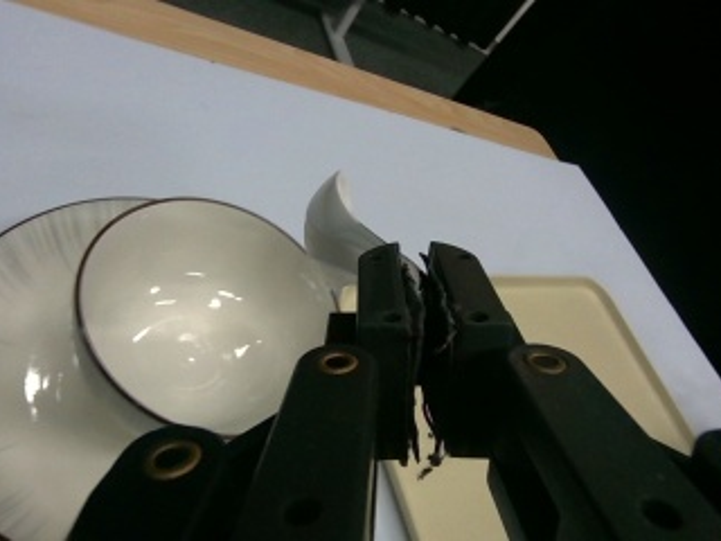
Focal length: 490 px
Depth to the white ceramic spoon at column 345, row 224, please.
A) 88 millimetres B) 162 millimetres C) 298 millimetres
B) 162 millimetres
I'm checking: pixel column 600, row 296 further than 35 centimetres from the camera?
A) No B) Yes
B) Yes
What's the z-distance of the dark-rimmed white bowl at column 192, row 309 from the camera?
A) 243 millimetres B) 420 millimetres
A) 243 millimetres
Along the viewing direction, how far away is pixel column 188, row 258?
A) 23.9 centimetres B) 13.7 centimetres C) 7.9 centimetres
A) 23.9 centimetres
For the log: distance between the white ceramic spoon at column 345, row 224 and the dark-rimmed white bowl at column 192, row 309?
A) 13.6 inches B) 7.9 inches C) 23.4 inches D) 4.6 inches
D) 4.6 inches
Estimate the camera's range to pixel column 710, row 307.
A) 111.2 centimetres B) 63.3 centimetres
A) 111.2 centimetres
